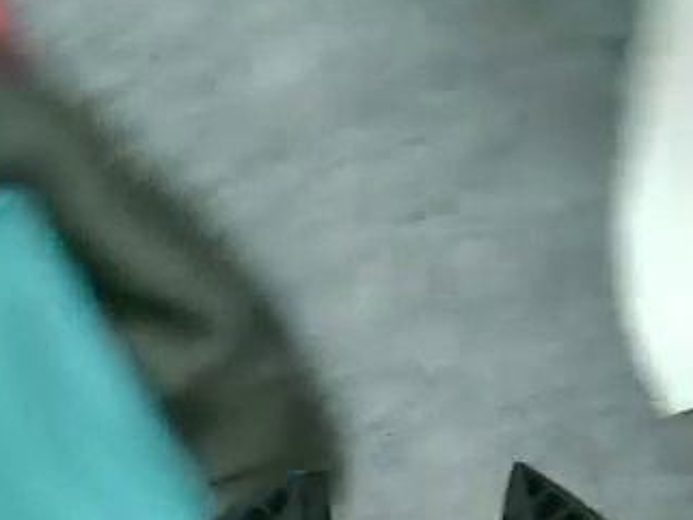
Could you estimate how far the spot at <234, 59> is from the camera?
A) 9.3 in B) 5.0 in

A

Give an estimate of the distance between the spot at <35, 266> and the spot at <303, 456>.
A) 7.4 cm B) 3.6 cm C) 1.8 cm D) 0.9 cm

A

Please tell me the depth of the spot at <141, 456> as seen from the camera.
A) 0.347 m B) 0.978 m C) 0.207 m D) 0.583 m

C

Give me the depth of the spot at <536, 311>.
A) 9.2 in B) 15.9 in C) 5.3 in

A

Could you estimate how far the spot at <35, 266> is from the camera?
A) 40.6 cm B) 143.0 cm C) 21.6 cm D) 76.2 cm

C

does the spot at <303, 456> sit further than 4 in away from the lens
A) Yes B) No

A

